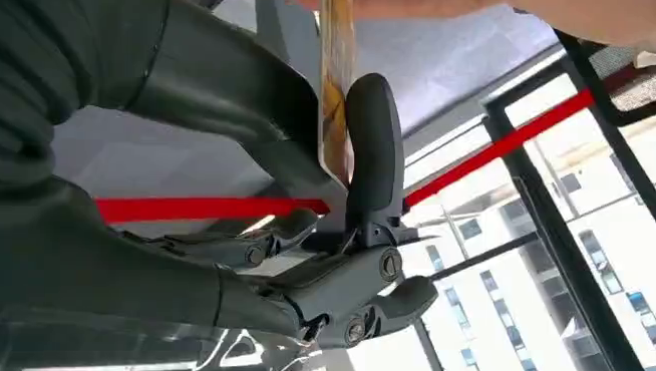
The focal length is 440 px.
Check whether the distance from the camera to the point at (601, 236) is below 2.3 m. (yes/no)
no
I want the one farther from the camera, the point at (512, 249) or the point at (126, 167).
the point at (512, 249)
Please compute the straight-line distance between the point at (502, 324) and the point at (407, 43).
approx. 2.42 m
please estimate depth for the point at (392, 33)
approx. 2.14 m
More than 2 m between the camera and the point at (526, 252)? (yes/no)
yes
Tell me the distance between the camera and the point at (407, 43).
approx. 2.28 m
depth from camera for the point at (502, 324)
approx. 3.44 m
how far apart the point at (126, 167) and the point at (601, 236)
approx. 3.12 m
